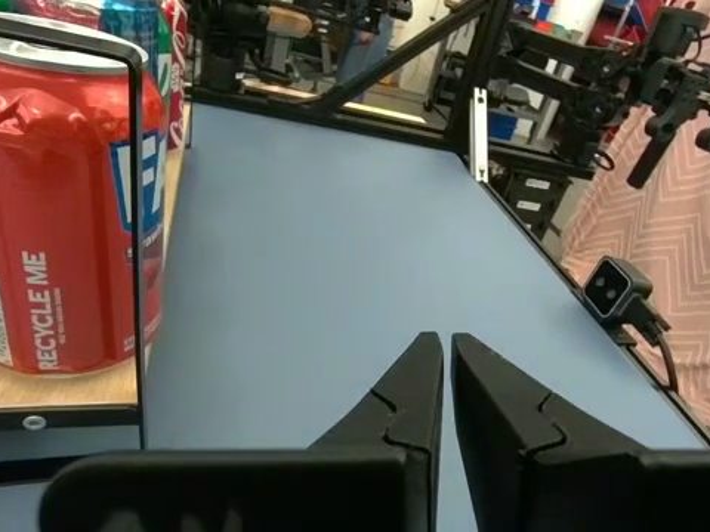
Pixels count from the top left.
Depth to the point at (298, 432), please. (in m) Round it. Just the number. 0.24
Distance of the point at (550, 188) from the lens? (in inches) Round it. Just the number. 33
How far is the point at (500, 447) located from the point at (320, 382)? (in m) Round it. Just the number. 0.21
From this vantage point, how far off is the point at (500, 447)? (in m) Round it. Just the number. 0.07
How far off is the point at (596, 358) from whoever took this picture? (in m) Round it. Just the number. 0.34
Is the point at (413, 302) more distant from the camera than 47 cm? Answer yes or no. No.
